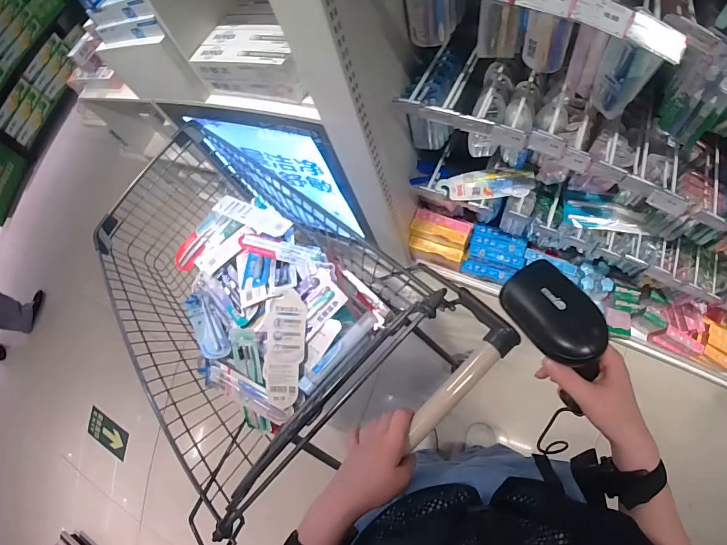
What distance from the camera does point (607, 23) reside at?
0.33 m

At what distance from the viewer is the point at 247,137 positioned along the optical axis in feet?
3.25

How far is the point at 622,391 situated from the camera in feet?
1.00

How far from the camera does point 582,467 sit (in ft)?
1.10

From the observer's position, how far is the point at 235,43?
66.0 centimetres

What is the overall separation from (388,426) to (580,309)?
0.23 m

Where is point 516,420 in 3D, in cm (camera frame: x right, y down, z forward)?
(50.9, 49.7, 129.2)

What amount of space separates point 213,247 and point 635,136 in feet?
3.24

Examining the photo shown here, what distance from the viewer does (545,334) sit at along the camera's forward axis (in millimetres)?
323

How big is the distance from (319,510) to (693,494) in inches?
62.34

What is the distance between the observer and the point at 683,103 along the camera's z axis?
1.465 feet

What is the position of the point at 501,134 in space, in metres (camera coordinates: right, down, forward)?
(0.211, -0.232, 0.635)

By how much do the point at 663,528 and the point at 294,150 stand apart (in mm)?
972

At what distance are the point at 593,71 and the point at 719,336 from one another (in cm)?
103.7

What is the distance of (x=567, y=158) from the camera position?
0.60m

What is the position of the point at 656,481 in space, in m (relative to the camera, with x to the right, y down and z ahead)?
(0.263, 0.188, 0.281)

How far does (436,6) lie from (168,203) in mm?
767

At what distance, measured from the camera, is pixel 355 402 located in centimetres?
142.2
